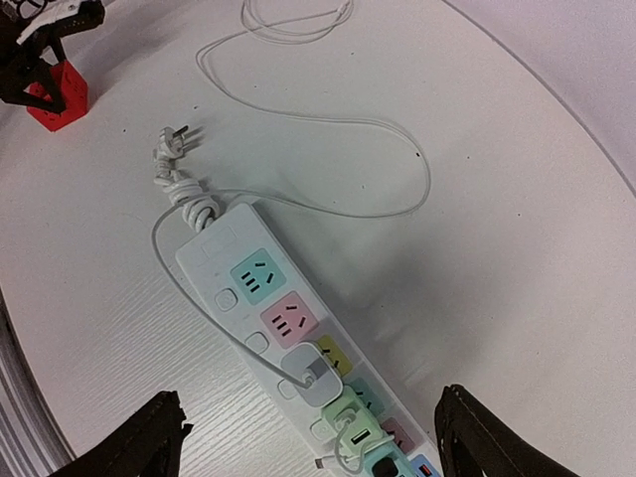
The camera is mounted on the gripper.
In this image, the depth of the white charger at column 316, row 376 is roughly 20.4 centimeters.
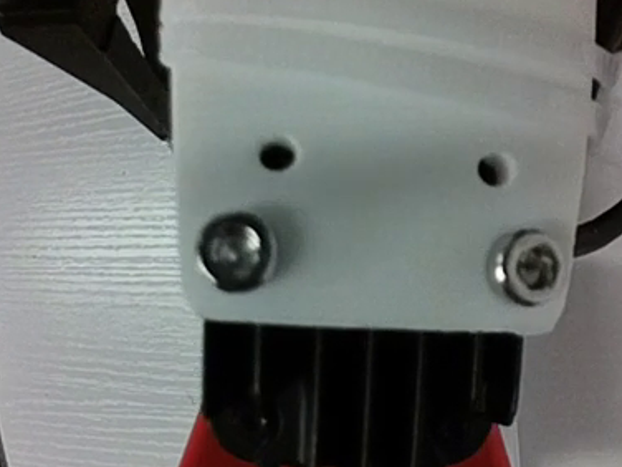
In this image, the depth of the surface at column 614, row 346 is roughly 19.0 centimeters.
